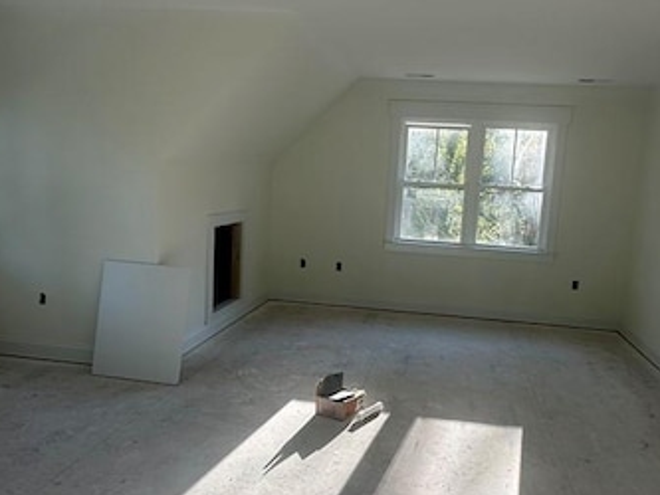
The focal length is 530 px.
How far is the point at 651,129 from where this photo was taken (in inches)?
182

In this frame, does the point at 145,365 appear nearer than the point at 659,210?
Yes

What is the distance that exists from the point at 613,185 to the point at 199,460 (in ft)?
14.4

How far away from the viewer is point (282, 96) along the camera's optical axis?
13.5ft

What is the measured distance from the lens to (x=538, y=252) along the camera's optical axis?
16.9 ft

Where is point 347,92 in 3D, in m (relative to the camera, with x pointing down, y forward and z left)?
(-1.57, 5.35, -0.21)

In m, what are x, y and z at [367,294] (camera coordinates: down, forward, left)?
(0.50, 5.62, -0.44)

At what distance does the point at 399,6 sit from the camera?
284cm

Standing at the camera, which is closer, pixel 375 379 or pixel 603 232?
pixel 375 379

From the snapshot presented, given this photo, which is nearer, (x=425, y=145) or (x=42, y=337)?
(x=42, y=337)

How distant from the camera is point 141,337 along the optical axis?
11.9 feet

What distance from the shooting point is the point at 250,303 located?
536 cm

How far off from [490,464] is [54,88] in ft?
11.6

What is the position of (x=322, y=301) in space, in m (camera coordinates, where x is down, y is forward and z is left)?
(0.60, 5.75, 0.05)

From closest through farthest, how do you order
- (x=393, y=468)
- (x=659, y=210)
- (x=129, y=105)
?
1. (x=393, y=468)
2. (x=129, y=105)
3. (x=659, y=210)

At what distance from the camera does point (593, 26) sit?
115 inches

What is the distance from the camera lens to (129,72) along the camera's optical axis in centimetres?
352

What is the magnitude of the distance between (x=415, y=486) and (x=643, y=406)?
1.89m

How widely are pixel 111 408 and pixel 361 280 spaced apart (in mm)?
2976

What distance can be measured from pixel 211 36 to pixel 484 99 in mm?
2806

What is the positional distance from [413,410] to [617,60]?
2898mm

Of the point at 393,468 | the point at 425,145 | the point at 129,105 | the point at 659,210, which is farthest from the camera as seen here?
the point at 425,145

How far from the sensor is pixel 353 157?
544 cm
